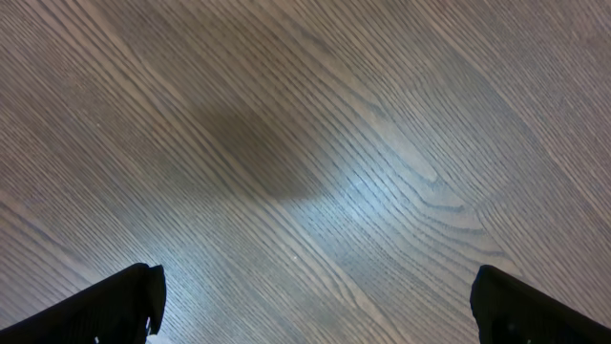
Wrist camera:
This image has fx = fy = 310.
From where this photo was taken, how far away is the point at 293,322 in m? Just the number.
0.289
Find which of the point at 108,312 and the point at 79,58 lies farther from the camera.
point at 79,58
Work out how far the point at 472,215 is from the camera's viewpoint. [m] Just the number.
0.287
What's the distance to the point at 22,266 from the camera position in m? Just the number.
0.270
